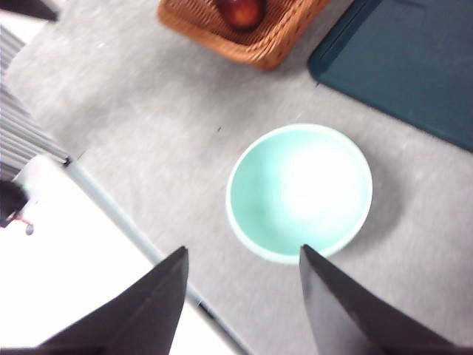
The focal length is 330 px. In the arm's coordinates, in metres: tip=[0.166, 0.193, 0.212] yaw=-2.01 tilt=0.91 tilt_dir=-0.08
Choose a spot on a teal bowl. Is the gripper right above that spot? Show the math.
Teal bowl: pixel (299, 188)
Where the gripper would land: (335, 307)
Gap right in the picture: about -0.020 m
Gap up in the picture: about 0.109 m
Picture right, in the arm's axes = (cos(yaw), sin(yaw)) = (cos(-2.01), sin(-2.01)) = (-0.425, -0.905)
Picture up, in the arm's axes = (-sin(yaw), cos(yaw)) = (0.905, -0.425)
Move = gap right * picture right + gap up * picture up = -0.020 * (-0.425, -0.905) + 0.109 * (0.905, -0.425) = (0.107, -0.028) m
Goal = tip + move = (0.166, 0.193) + (0.107, -0.028) = (0.273, 0.165) m
Length of the move = sqrt(0.107^2 + (-0.028)^2) = 0.111 m
Lined up (within 0.02 m)? 0.111 >= 0.02, so no
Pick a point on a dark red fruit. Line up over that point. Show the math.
Dark red fruit: pixel (244, 15)
Where the gripper would land: (335, 307)
Gap right in the picture: about -0.057 m
Gap up in the picture: about 0.315 m
Picture right, in the arm's axes = (cos(yaw), sin(yaw)) = (cos(-2.01), sin(-2.01)) = (-0.425, -0.905)
Picture up, in the arm's axes = (-sin(yaw), cos(yaw)) = (0.905, -0.425)
Move = gap right * picture right + gap up * picture up = -0.057 * (-0.425, -0.905) + 0.315 * (0.905, -0.425) = (0.309, -0.082) m
Goal = tip + move = (0.166, 0.193) + (0.309, -0.082) = (0.475, 0.111) m
Length of the move = sqrt(0.309^2 + (-0.082)^2) = 0.320 m
Lined up before moving (within 0.02 m)? 0.320 >= 0.02, so no
